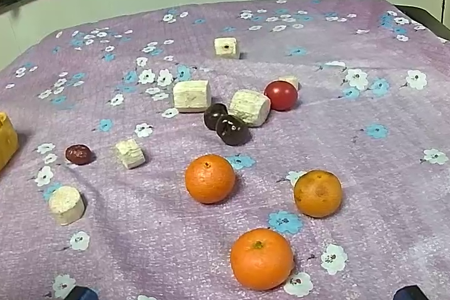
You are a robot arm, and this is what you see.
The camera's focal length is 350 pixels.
Is the red fruit @ (281, 93) closer to the camera or farther from it than the orange @ (259, 255)? Answer: farther
Does the orange @ (259, 255) measure wider than 0.02 m? Write 1 for yes and 0 for no. Answer: 1
Which direction on screen, down or up, brings the orange @ (259, 255) to the red fruit @ (281, 93)? Answer: up
